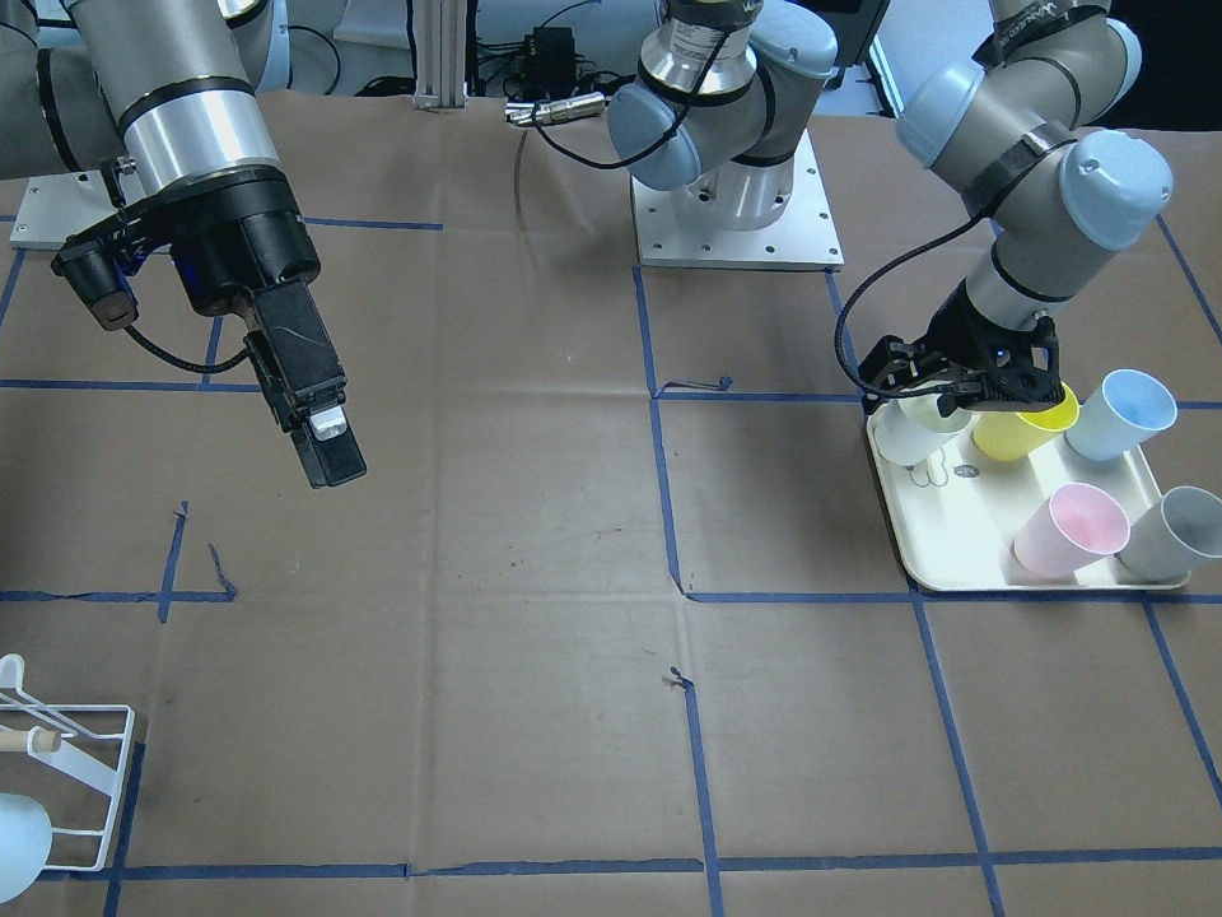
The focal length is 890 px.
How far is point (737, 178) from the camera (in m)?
1.062
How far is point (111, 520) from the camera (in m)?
0.876
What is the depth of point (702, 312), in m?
1.045
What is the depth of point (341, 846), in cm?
74.1
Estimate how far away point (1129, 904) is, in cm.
74.5
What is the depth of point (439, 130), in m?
1.164
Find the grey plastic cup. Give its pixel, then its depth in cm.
(1186, 525), 88.1 cm
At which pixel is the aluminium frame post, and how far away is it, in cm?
(439, 26), 109.0 cm
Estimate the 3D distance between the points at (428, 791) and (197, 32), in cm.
59.7
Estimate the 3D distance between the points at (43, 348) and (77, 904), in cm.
57.8
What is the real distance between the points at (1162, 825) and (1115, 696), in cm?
11.4
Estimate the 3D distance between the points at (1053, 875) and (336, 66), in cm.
224.0
